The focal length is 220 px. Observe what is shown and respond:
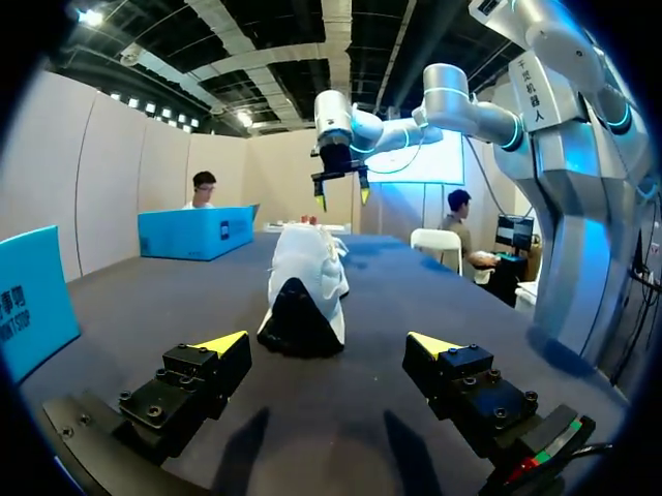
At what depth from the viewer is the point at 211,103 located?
4.112 metres

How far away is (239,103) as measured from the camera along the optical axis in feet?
14.636

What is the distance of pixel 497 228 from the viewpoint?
2.061 m

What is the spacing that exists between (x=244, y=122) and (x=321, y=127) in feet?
20.022

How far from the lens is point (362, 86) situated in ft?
14.430

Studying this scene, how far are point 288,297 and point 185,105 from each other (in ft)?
21.826

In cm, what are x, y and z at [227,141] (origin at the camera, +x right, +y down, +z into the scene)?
(-134.9, -148.4, 239.4)

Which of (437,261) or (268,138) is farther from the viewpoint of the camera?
(268,138)

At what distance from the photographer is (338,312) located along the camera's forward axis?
22.9cm

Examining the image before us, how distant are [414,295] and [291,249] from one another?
0.258 meters

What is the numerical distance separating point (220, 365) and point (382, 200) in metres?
2.375

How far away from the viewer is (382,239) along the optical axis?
103.0cm

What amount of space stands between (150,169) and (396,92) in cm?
530.6

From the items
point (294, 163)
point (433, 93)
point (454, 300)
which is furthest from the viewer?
point (294, 163)

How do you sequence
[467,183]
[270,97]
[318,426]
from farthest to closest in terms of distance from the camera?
[270,97], [467,183], [318,426]

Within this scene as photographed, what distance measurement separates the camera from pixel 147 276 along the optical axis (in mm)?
364

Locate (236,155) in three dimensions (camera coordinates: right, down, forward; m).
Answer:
(-1.238, -1.305, 2.528)

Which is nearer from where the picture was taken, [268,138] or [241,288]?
[241,288]

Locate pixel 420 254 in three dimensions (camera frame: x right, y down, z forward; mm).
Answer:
(312, 5, 702)

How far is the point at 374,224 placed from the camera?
92.63 inches

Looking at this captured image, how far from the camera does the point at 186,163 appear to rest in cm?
208.4

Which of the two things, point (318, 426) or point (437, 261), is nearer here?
point (318, 426)

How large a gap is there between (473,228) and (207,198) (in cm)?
277.6
